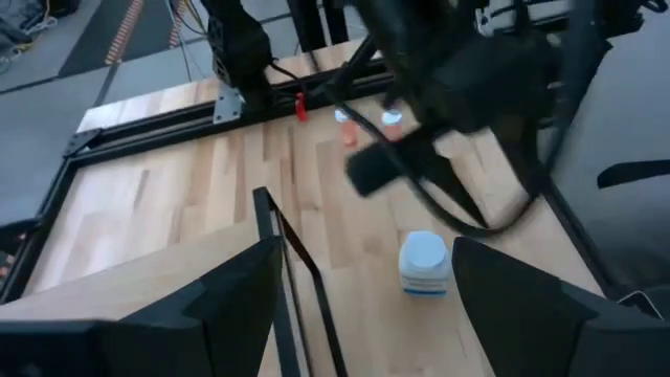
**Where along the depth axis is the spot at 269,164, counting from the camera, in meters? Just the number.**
0.532

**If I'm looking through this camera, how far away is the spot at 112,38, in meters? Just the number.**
2.882

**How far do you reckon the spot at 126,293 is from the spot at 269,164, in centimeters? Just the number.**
29.6

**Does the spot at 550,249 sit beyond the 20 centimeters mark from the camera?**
Yes

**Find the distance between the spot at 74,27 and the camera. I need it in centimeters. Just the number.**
316.3

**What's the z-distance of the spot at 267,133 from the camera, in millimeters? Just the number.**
572

